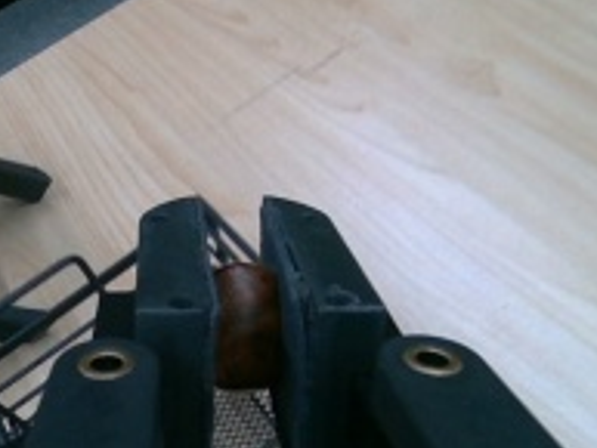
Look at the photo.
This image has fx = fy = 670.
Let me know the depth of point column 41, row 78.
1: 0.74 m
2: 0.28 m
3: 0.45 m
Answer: 3
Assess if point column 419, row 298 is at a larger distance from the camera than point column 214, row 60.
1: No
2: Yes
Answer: 1
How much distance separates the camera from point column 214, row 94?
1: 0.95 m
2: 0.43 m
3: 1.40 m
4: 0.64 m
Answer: 2
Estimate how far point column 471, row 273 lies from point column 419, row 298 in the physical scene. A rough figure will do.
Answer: 0.03 m.
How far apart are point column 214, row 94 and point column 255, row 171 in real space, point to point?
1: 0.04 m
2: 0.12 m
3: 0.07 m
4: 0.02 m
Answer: 3
